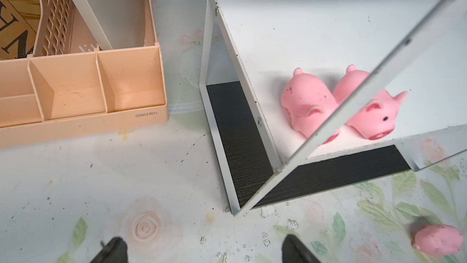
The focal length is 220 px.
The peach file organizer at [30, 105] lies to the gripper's left.
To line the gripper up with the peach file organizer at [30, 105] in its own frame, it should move 22.6cm to the left and 3.6cm down.
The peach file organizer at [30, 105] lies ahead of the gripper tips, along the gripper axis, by 20.2cm.
